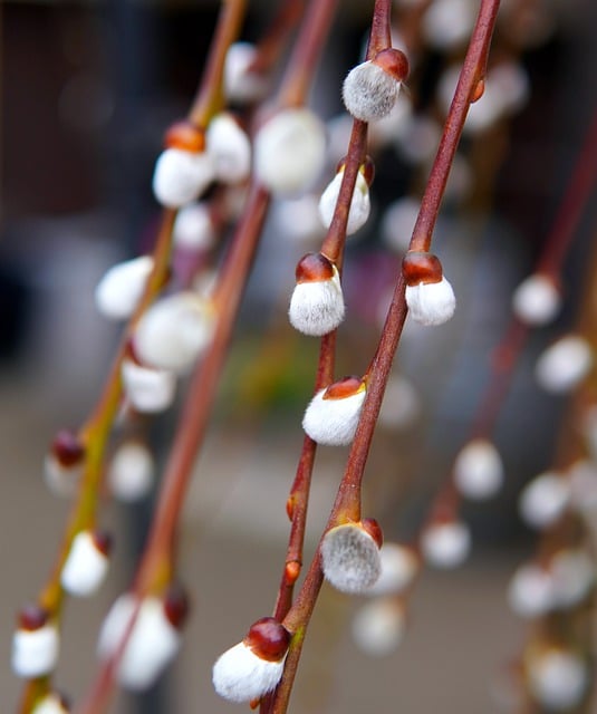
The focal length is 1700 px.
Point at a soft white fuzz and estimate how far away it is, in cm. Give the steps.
Pixel: (141, 640)
Edges: (131, 596), (145, 688)
Span in the image = sqrt((145 - 131)^2 + (688 - 596)^2) = 93 px
Real span ≈ 1.4 cm
Distance from the camera = focal length * real span / span in the image = 1700 * 1.4 / 93 = 25.6 cm
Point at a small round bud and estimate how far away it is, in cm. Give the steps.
Pixel: (290, 151)
Edges: (277, 194), (304, 108)
Span in the image = sqrt((304 - 277)^2 + (194 - 108)^2) = 90 px
Real span ≈ 1.3 cm
Distance from the camera = focal length * real span / span in the image = 1700 * 1.3 / 90 = 24.6 cm
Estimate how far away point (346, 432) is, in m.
0.193
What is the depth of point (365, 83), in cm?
19.0
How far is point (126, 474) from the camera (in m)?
0.300
